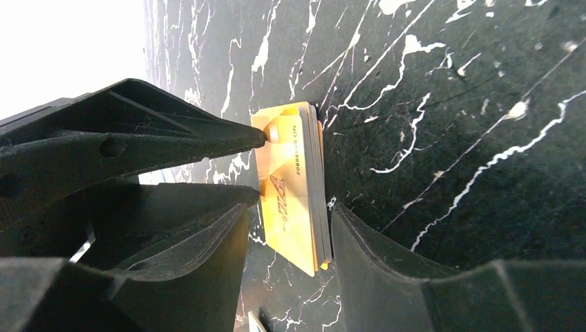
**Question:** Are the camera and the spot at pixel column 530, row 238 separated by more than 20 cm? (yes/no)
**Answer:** No

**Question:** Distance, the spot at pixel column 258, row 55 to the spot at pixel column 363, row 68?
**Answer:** 9 cm

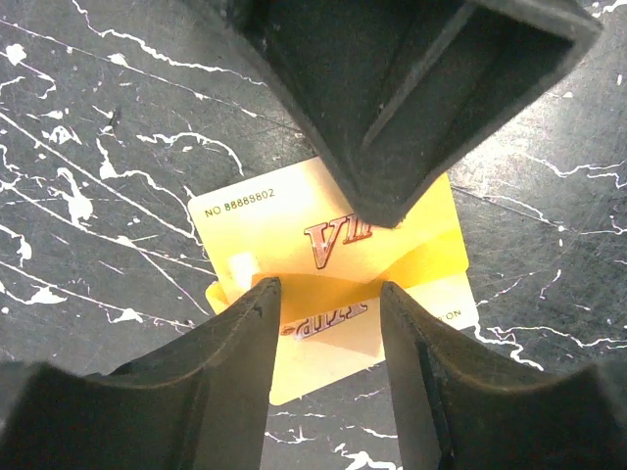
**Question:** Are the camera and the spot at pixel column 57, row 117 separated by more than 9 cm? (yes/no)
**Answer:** Yes

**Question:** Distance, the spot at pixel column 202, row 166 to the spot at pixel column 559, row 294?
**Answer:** 15 cm

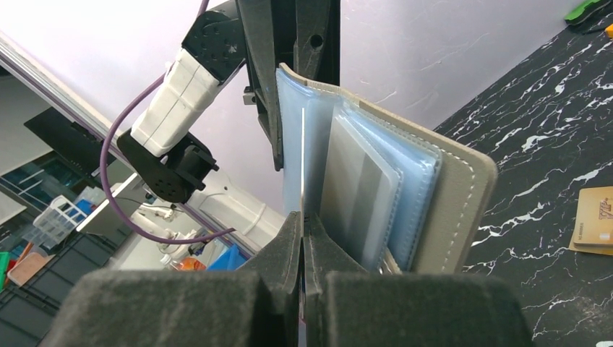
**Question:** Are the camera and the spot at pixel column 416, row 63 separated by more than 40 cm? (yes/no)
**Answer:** Yes

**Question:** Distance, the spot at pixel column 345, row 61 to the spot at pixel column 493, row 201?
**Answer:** 43 cm

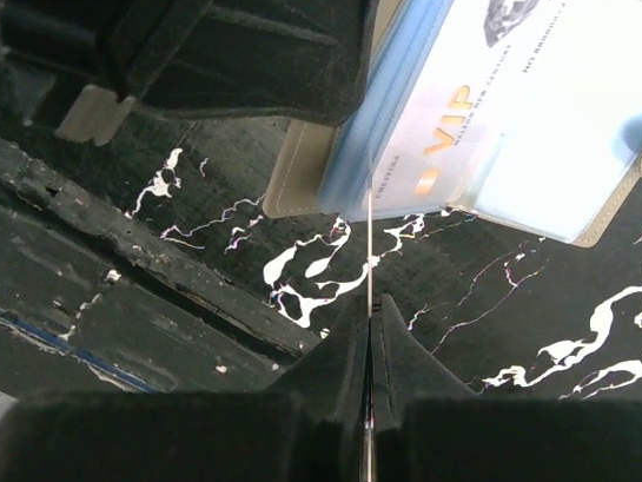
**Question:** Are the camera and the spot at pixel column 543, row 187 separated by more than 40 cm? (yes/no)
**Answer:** No

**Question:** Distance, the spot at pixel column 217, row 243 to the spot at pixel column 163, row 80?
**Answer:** 15 cm

